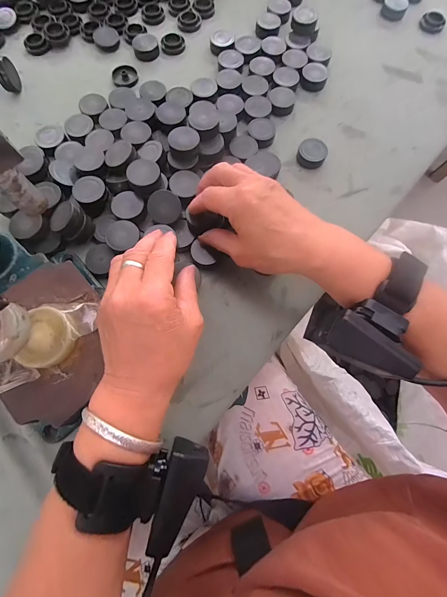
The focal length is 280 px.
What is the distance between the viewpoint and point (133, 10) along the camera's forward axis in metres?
0.39

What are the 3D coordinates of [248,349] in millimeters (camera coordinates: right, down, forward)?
(24, 49, 264)

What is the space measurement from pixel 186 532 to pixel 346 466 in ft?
0.65

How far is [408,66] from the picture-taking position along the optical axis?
1.210ft

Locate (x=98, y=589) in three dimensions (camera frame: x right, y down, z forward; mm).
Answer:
(-71, 166, 157)

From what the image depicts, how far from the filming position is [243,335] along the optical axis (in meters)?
0.27

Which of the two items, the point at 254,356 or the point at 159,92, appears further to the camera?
the point at 159,92

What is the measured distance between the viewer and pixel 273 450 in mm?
299

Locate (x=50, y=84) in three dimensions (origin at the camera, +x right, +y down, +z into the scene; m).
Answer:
(-0.224, -0.276, 0.356)

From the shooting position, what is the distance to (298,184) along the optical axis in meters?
0.32

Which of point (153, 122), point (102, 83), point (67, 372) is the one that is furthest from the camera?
point (102, 83)

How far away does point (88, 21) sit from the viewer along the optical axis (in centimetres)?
38.1

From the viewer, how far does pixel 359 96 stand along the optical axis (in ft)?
1.17

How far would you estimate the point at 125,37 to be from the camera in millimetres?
374

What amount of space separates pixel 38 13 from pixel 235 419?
60.1 centimetres

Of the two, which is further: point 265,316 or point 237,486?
point 237,486

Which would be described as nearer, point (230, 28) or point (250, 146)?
point (250, 146)

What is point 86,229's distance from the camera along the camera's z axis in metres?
0.28

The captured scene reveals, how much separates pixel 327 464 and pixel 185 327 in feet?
0.78

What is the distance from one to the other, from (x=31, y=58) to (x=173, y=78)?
0.20m

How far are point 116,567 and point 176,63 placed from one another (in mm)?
518

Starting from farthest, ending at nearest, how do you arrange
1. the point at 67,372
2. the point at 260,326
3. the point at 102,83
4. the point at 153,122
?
the point at 102,83 → the point at 153,122 → the point at 260,326 → the point at 67,372

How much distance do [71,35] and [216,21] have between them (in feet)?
0.66
